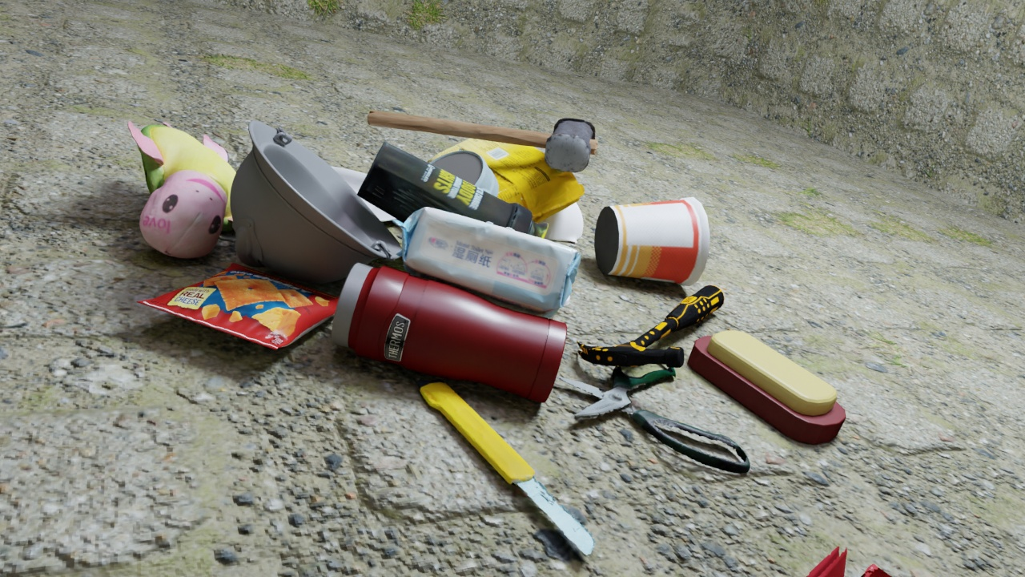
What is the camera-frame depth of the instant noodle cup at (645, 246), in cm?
101.3
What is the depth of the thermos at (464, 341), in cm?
67.8
